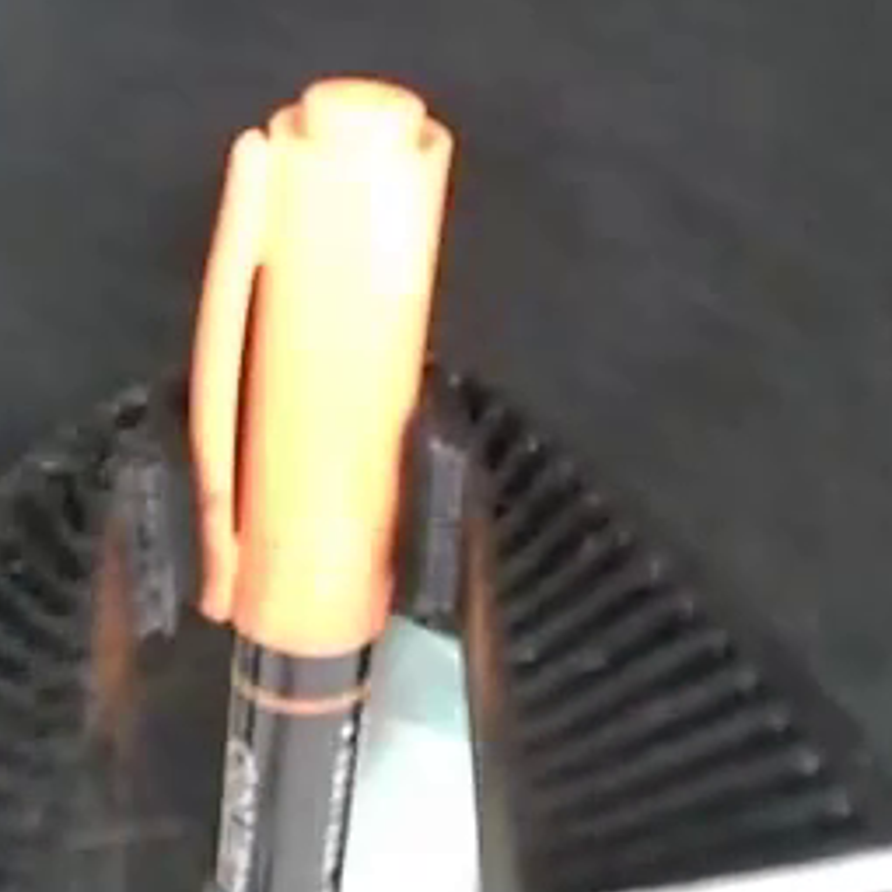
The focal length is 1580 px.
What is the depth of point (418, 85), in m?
0.133
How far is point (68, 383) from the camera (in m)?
0.144
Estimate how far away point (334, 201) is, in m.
0.115
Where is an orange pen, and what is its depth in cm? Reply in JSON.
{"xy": [330, 222], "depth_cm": 11.5}
